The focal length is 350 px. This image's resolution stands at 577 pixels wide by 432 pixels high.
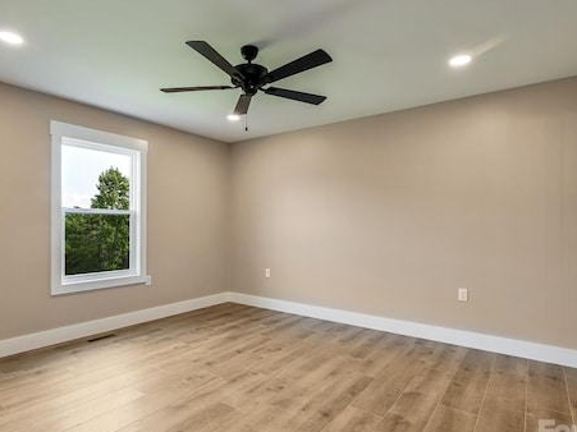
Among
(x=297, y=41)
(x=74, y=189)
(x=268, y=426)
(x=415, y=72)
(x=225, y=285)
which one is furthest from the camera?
(x=225, y=285)

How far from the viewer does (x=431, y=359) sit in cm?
323

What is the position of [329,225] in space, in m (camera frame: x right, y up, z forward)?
(0.51, -0.13, 4.53)

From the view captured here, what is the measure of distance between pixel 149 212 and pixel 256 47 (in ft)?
8.64

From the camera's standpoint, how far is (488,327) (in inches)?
139

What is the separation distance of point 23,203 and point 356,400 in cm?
340

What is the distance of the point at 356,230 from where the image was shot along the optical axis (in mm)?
4318

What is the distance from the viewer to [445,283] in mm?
3745

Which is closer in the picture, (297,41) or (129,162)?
(297,41)

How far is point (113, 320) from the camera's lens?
3821 millimetres

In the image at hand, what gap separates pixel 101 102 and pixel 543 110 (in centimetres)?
431

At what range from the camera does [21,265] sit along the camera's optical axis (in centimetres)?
311

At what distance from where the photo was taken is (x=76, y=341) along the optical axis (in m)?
3.38

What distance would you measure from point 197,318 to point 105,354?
1.40 meters

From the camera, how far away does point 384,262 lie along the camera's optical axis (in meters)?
4.11

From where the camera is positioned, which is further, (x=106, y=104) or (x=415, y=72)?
(x=106, y=104)

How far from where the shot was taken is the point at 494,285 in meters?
3.51

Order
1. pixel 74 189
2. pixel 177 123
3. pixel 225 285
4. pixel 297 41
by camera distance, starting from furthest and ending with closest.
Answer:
pixel 225 285, pixel 177 123, pixel 74 189, pixel 297 41

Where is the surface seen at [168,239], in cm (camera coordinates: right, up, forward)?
(-163, -32, 453)

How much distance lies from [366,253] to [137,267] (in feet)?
9.27

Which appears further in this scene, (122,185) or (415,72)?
(122,185)

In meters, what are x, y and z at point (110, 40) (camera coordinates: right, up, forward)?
(-1.28, 1.26, 2.40)

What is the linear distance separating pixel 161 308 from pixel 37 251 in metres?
1.65
